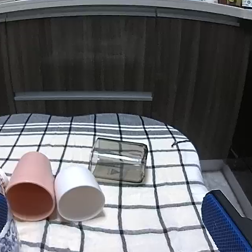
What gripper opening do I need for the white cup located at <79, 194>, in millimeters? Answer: roughly 64 mm
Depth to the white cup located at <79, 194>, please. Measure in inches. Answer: roughly 12.4 in
